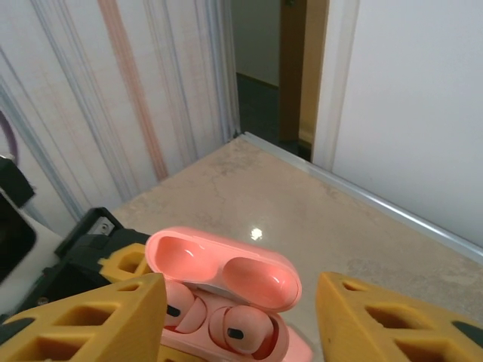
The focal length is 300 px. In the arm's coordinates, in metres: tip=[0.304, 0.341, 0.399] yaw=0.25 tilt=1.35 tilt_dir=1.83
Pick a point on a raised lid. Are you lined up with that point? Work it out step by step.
Raised lid: pixel (223, 269)
Spot straight below the gripper: (244, 311)
Offset right in the image: about -0.008 m
Offset up in the image: about 0.013 m
Image right, in the arm's axes = (cos(yaw), sin(yaw)) = (cos(0.25), sin(0.25)) = (0.969, 0.247)
Image up, in the arm's axes = (-sin(yaw), cos(yaw)) = (-0.247, 0.969)
Move = offset right * image right + offset up * image up = -0.008 * (0.969, 0.247) + 0.013 * (-0.247, 0.969) = (-0.011, 0.011) m
Target = tip + move = (0.304, 0.341) + (-0.011, 0.011) = (0.293, 0.352) m
Distance to move = sqrt((-0.011)^2 + 0.011^2) = 0.016 m
Lined up (within 0.02 m)? 0.016 < 0.02, so yes
